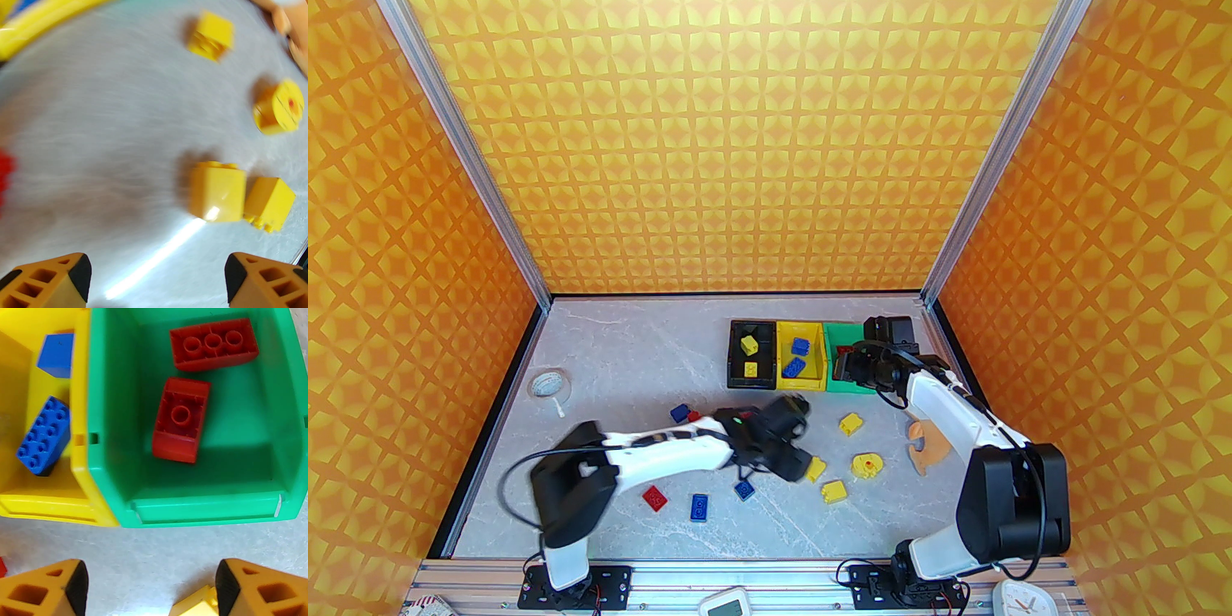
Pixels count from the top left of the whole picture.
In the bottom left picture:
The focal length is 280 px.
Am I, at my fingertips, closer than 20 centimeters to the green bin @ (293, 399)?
Yes.

